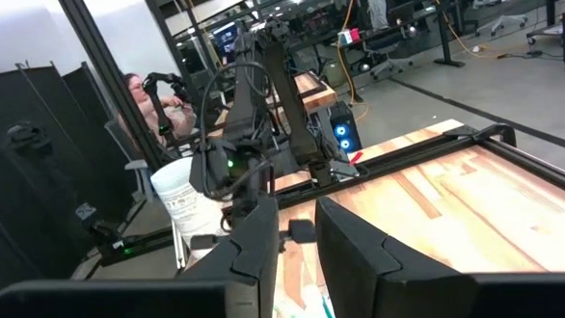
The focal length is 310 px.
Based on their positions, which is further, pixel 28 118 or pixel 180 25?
pixel 180 25

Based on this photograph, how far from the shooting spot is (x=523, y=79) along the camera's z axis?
2.86 metres

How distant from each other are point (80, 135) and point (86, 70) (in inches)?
31.39

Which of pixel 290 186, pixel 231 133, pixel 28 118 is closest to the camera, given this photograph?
pixel 231 133

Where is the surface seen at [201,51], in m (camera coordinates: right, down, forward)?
(-0.973, -1.281, 3.701)

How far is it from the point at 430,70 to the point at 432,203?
156.24 inches

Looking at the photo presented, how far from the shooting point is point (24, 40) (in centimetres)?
312.3

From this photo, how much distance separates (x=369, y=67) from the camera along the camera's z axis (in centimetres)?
470.2

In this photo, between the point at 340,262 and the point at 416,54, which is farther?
the point at 416,54

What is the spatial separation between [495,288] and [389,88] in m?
4.29

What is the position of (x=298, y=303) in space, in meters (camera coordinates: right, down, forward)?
(0.025, 0.232, 0.501)

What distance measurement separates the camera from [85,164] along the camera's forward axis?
2941 millimetres

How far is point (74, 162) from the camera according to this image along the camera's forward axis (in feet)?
9.27

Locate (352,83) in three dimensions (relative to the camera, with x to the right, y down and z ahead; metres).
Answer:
(0.967, -1.051, 4.389)

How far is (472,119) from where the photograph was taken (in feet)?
8.36

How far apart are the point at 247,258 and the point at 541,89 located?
333.7 cm

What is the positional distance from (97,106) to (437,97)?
3578 mm

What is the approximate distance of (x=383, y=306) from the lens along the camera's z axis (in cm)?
6.2

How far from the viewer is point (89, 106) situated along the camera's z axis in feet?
10.59

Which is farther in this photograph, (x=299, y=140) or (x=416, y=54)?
(x=416, y=54)

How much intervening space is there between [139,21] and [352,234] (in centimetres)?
397.9

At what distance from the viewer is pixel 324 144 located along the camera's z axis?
2.424ft

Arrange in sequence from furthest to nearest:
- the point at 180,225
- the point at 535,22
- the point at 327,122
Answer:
the point at 535,22, the point at 327,122, the point at 180,225
